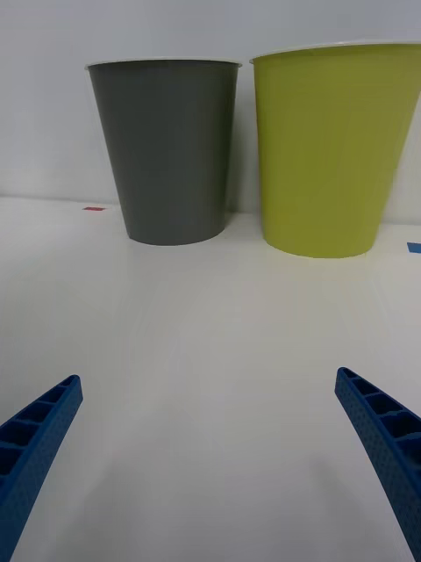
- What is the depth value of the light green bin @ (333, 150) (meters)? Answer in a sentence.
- The range from the camera to the light green bin @ (333, 150) is 0.38 meters.
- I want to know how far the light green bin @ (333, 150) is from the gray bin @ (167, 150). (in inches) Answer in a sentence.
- Taking depth into account, the light green bin @ (333, 150) and the gray bin @ (167, 150) are 8 inches apart.
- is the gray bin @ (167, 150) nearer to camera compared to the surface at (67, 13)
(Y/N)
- Y
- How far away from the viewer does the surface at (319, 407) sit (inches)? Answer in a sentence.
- In camera coordinates, the surface at (319, 407) has a depth of 9 inches.
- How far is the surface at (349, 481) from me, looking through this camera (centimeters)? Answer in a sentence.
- The depth of the surface at (349, 481) is 19 centimeters.
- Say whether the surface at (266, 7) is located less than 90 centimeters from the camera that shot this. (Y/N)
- Y
